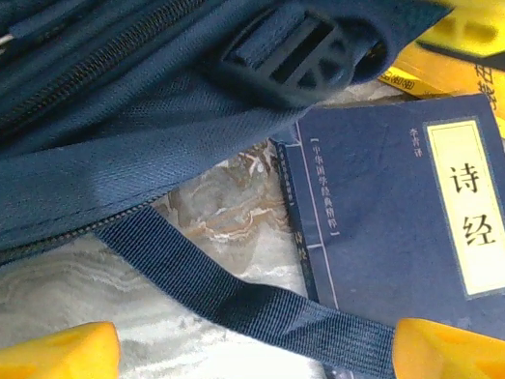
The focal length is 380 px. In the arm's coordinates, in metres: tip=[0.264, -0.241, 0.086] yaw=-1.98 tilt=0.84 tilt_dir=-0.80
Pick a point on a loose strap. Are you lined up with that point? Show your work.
Loose strap: at (244, 301)
Where the gripper would land if it went straight down: (181, 330)
Gap right in the picture ≈ 0.025 m
Gap up in the picture ≈ 0.013 m
Picture right, in the arm's axes = (cos(yaw), sin(yaw)) = (cos(-1.98), sin(-1.98)) = (-0.398, -0.917)
Picture up, in the arm's axes = (-sin(yaw), cos(yaw)) = (0.917, -0.398)
Move = gap right · picture right + gap up · picture up = 0.025 · (-0.398, -0.917) + 0.013 · (0.917, -0.398) = (0.002, -0.028) m
Goal = tip + move = (0.264, -0.241) + (0.002, -0.028) = (0.266, -0.269) m
Length of the move = √(0.002² + (-0.028)²) = 0.028 m
Lined up (within 0.02 m)? 0.028 ≥ 0.02, so no
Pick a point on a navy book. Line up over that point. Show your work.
Navy book: at (418, 228)
Where the gripper would land if it went straight down: (181, 330)
Gap right in the picture ≈ 0.115 m
Gap up in the picture ≈ 0.050 m
Picture right, in the arm's axes = (cos(yaw), sin(yaw)) = (cos(-1.98), sin(-1.98)) = (-0.398, -0.917)
Picture up, in the arm's axes = (-sin(yaw), cos(yaw)) = (0.917, -0.398)
Move = gap right · picture right + gap up · picture up = 0.115 · (-0.398, -0.917) + 0.050 · (0.917, -0.398) = (0.000, -0.125) m
Goal = tip + move = (0.264, -0.241) + (0.000, -0.125) = (0.264, -0.366) m
Length of the move = √(0.000² + (-0.125)²) = 0.125 m
Lined up before the move (within 0.02 m)? 0.125 ≥ 0.02, so no
